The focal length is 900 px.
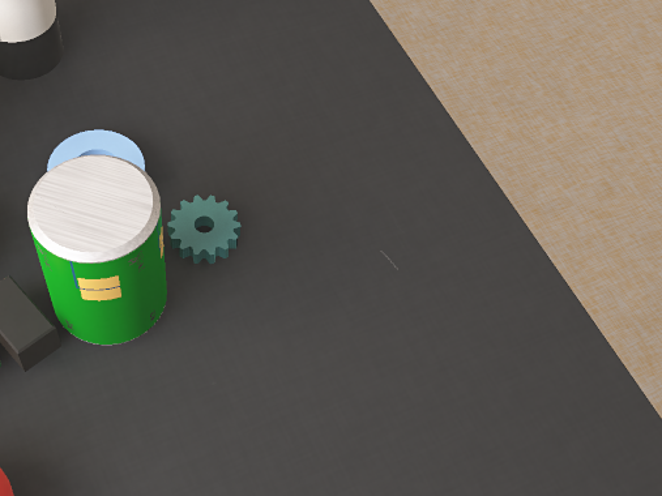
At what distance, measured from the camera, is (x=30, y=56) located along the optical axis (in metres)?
0.665

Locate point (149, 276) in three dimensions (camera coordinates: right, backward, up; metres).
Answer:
(-0.107, -0.529, -0.017)

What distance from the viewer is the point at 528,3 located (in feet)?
7.222

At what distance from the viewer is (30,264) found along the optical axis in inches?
23.57

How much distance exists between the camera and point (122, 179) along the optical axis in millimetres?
511

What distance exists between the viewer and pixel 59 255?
48.4 cm

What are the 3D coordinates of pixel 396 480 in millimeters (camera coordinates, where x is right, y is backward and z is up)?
(40, -550, -142)

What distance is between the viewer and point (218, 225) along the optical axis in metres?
0.619

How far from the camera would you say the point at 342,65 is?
72.8 centimetres

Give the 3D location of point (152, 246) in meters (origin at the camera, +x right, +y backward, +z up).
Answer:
(-0.102, -0.509, 0.001)

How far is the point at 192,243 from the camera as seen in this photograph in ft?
1.996

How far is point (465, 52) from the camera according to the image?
6.852 ft
